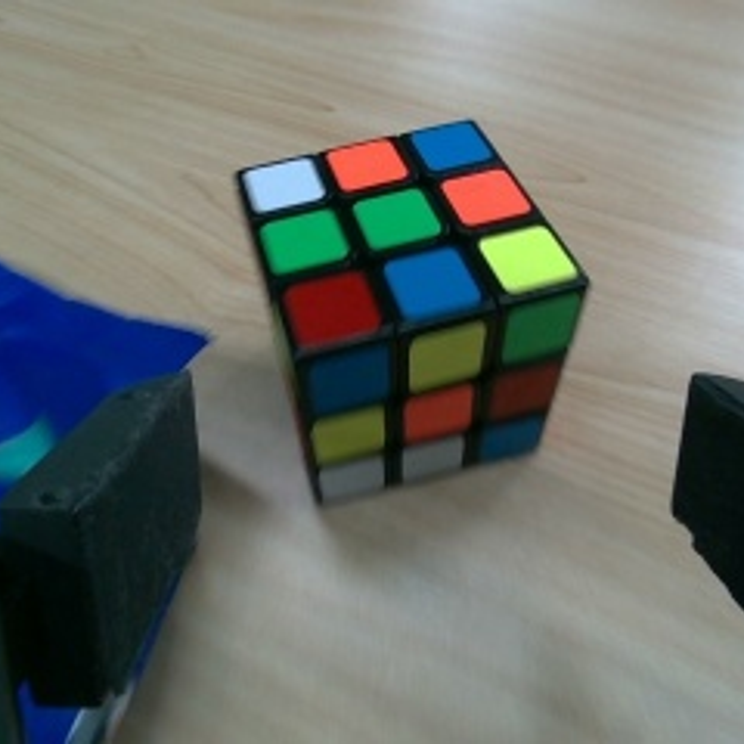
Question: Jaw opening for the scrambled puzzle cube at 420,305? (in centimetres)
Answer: 5.4

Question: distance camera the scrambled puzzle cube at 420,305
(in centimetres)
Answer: 11.8

